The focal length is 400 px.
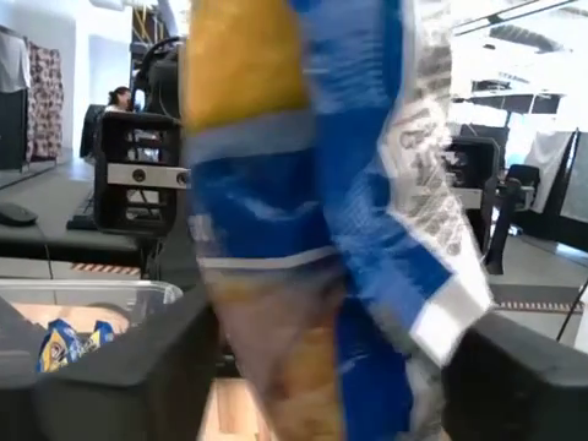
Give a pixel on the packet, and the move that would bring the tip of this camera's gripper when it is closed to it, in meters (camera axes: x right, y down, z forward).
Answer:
(309,221), offset (-0.004, -0.019, -0.040)

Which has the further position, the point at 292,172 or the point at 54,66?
the point at 54,66

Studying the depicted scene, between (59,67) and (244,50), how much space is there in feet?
19.83

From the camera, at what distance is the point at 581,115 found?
497.9 cm

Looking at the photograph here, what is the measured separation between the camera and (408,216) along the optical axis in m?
0.07

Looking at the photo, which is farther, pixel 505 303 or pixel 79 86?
pixel 79 86

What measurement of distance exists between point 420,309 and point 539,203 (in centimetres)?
629.8

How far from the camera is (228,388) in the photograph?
531 mm

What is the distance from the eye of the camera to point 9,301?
0.46 m

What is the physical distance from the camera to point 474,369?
7.5cm

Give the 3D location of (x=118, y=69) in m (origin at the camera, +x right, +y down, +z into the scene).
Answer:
(-2.354, -2.026, 5.216)

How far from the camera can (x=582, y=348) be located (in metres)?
2.24

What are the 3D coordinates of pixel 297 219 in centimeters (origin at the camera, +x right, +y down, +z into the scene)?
(0.0, 0.0, 6.9)

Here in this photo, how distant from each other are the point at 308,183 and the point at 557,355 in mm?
49

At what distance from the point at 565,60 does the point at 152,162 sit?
19.535 feet

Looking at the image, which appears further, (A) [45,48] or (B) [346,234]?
(A) [45,48]

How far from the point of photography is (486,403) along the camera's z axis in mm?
72

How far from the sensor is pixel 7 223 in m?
0.81
